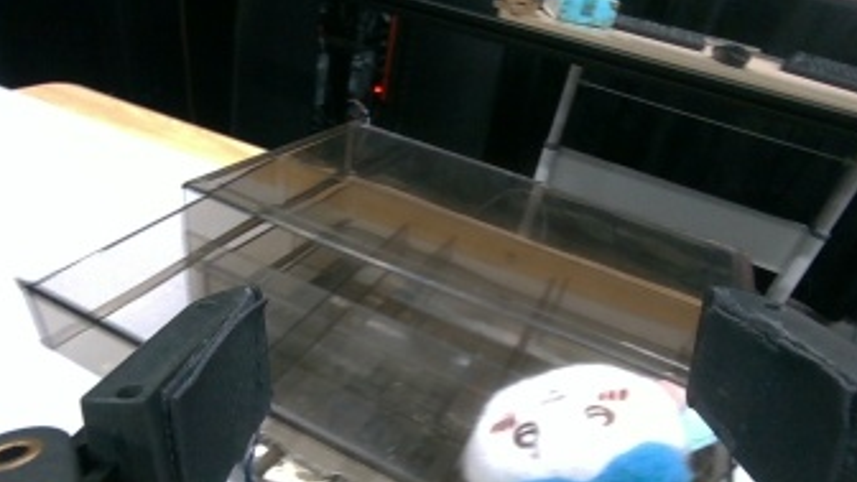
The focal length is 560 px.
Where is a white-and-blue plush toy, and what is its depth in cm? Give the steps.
Position in the image: (577, 473)
Opposite edges: (465, 467), (684, 453)
Size in the image = √((684 − 465)² + (467 − 453)²) = 219 px
True size ≈ 5.9 cm
Distance = focal length × true size / size in the image = 560 × 5.9 / 219 = 15.1 cm
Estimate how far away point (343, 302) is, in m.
0.208
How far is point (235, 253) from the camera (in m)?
0.241
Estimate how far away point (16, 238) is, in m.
0.350
